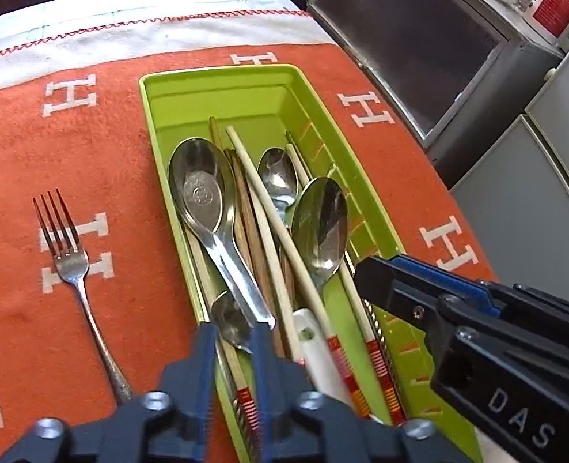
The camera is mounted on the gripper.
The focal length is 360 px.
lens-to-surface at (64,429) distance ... 58 millimeters
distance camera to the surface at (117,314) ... 177 millimeters
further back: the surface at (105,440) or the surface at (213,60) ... the surface at (213,60)
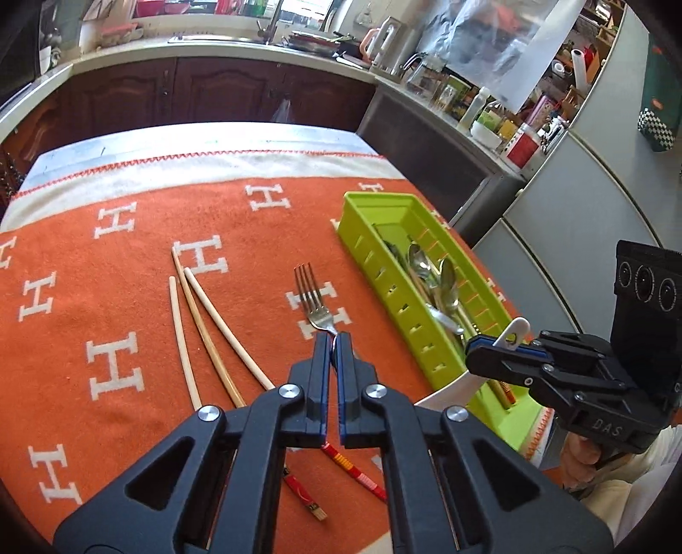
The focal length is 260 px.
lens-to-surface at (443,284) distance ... 265 millimeters
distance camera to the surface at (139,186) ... 229 millimeters
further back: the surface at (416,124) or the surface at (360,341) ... the surface at (416,124)
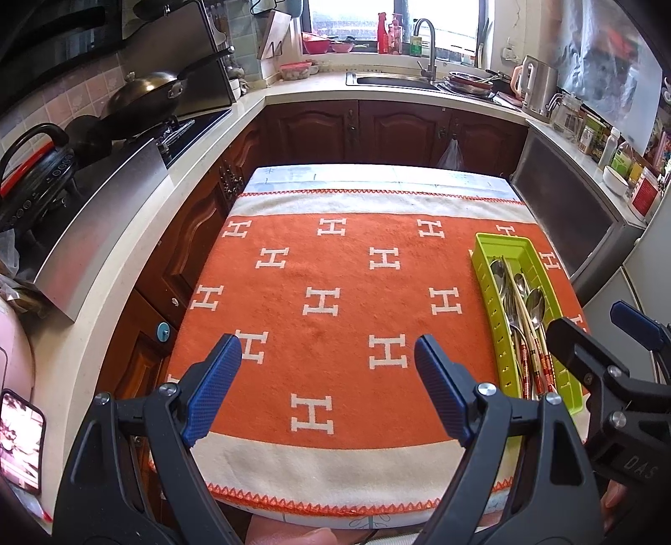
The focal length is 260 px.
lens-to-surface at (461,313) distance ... 323 millimeters
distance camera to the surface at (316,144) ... 960 millimeters
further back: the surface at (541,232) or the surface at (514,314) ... the surface at (541,232)
